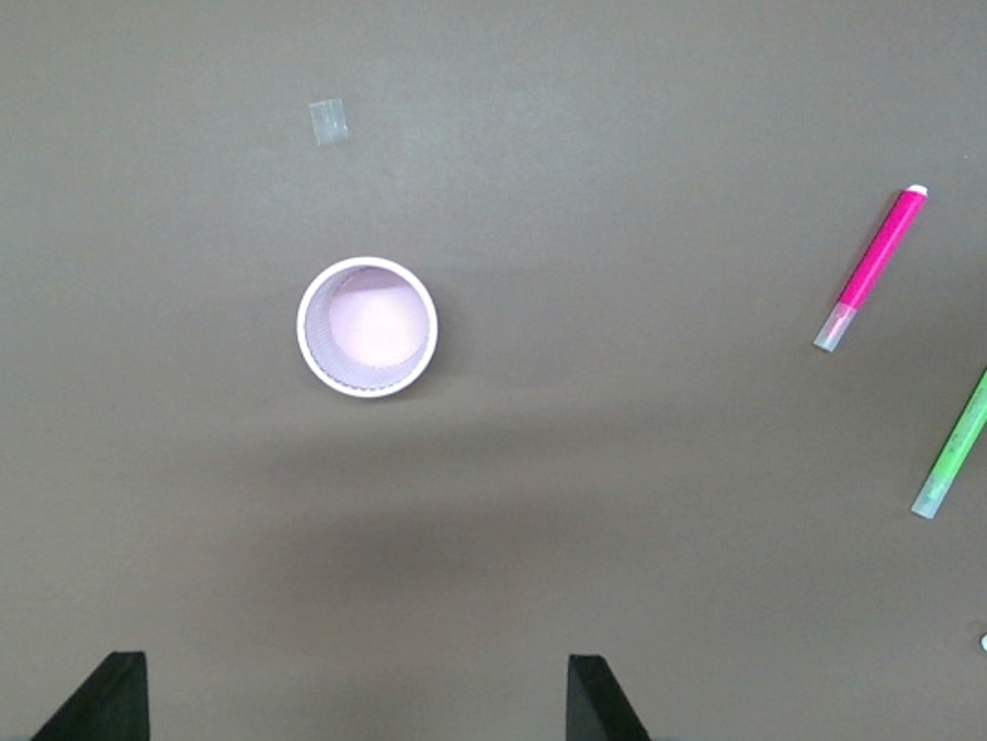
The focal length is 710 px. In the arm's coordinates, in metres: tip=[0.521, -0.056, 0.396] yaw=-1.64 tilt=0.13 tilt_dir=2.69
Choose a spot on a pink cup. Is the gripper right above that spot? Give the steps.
Pink cup: at (370, 326)
Spot straight below the gripper: (415, 374)
Offset right in the picture ≈ -0.034 m
Offset up in the picture ≈ 0.039 m
Picture right, in the arm's axes = (cos(yaw), sin(yaw)) = (cos(-1.64), sin(-1.64)) = (-0.069, -0.998)
Picture up, in the arm's axes = (-sin(yaw), cos(yaw)) = (0.998, -0.069)
Move = offset right · picture right + offset up · picture up = -0.034 · (-0.069, -0.998) + 0.039 · (0.998, -0.069) = (0.041, 0.031) m
New position = tip + move = (0.521, -0.056) + (0.041, 0.031) = (0.562, -0.025) m
Distance to move = √(0.041² + 0.031²) = 0.051 m
Lined up (within 0.02 m)? 0.051 ≥ 0.02, so no
